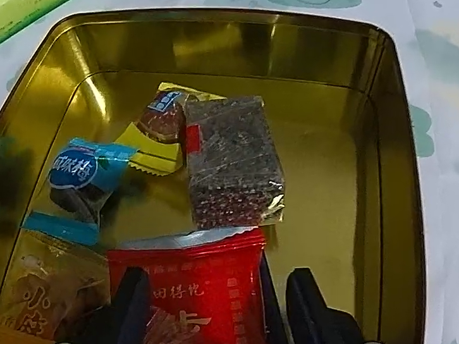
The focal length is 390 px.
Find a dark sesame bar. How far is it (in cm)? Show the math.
Pixel: (232, 165)
Opposite edges: (185, 166), (279, 158)
Size in the image = √((279 − 185)² + (166 − 158)²) = 94 px
True size ≈ 3.5 cm
Distance = focal length × true size / size in the image = 390 × 3.5 / 94 = 14.5 cm
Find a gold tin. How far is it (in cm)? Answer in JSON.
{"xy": [400, 153], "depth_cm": 14.2}
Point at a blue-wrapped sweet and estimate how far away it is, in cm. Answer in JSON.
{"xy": [84, 175], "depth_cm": 16.4}
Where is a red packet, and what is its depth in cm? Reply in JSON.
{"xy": [194, 305], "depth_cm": 12.6}
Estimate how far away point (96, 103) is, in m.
0.215
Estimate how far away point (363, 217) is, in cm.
17.1
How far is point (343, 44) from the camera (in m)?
0.176
